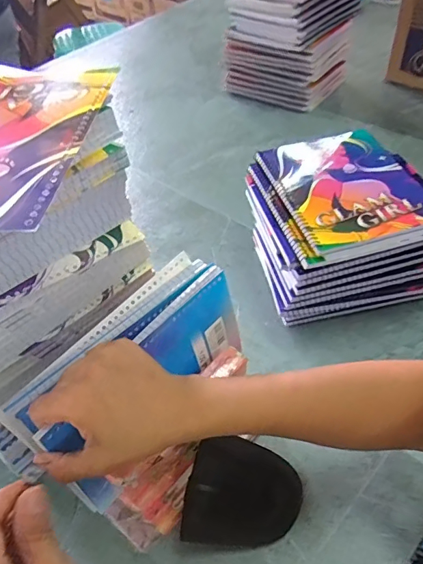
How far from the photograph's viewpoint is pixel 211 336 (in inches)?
15.98

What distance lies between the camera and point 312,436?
33.1 cm

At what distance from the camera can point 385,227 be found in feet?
1.559

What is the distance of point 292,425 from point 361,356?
24.5cm

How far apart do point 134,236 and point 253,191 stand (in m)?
0.260

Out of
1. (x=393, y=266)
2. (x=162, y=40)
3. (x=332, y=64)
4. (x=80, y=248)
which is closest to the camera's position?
(x=80, y=248)

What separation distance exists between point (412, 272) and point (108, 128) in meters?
0.390

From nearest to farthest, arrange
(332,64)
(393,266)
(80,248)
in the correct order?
(80,248), (393,266), (332,64)

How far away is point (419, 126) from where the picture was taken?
2.792 feet

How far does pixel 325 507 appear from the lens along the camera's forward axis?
1.340ft

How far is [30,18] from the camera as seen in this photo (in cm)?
250.0

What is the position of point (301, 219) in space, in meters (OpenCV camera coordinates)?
(0.097, -0.065, 0.499)

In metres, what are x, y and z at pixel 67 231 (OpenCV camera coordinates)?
(-0.104, -0.034, 0.329)

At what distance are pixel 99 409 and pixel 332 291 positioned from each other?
33.5cm

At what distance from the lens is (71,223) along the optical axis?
32.9 cm

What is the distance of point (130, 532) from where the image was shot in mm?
387

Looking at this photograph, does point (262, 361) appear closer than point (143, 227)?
Yes

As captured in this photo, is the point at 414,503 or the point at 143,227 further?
the point at 143,227

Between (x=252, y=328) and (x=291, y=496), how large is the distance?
8.44 inches

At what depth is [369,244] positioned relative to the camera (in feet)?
1.560

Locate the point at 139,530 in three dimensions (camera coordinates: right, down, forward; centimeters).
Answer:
(-6.6, 22.7, 38.8)

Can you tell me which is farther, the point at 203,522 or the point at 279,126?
the point at 279,126

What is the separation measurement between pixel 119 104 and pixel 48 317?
2.485ft
